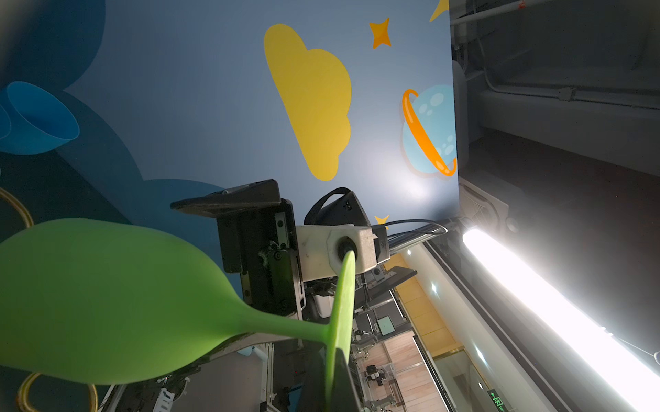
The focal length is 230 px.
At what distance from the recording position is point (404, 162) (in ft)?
2.316

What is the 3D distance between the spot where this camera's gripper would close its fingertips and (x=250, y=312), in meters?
0.037

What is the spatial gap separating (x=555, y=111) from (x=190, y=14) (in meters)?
2.358

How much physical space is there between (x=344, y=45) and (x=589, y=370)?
0.818 metres

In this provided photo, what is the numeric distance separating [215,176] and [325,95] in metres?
0.358

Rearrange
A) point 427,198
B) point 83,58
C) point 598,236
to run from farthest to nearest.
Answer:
point 598,236 → point 427,198 → point 83,58

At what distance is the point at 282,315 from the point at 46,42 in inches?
27.62

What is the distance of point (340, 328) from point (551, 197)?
2.985 metres

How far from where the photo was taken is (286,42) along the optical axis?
511 millimetres

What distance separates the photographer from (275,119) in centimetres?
58.8

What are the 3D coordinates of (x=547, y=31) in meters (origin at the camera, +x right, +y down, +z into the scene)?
(1.909, -1.596, 2.007)

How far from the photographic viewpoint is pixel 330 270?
20.3cm

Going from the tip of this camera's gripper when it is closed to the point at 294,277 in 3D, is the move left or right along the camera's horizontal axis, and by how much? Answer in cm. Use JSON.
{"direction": "left", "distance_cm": 2.6}

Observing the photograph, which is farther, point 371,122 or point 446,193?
point 446,193

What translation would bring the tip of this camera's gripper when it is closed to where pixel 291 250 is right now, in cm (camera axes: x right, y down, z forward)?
(-2.9, -3.3, 11.1)

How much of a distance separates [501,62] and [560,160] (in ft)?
3.419

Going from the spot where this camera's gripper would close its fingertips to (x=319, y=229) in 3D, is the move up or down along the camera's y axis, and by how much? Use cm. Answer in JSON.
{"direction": "up", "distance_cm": 5.0}

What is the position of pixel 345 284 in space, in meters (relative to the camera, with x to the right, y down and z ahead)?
(0.009, 0.023, 0.103)

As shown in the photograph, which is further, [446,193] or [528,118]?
[528,118]

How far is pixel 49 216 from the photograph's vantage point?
17.86 inches

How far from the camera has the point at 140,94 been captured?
1.708 feet

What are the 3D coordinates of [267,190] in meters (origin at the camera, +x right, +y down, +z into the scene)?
(-0.046, -0.028, 0.185)

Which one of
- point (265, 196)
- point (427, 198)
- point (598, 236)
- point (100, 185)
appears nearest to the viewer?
point (265, 196)

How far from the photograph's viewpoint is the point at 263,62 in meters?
0.522

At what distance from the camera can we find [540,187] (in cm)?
225.6

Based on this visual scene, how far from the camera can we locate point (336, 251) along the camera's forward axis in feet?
0.616

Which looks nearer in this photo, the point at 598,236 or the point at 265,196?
the point at 265,196
